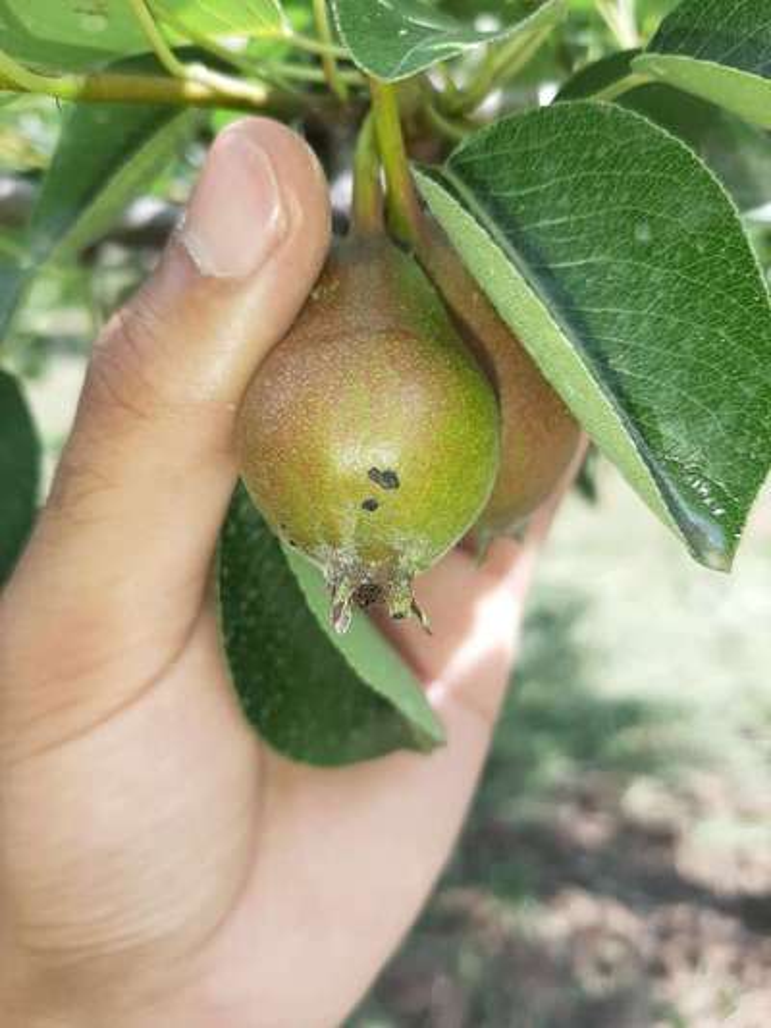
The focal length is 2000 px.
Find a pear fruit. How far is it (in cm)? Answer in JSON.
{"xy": [369, 431], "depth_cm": 23.9}
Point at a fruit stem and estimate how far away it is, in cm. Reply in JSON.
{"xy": [396, 164], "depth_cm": 26.1}
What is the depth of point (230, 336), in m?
0.262
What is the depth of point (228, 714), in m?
0.365
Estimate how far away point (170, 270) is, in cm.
26.9
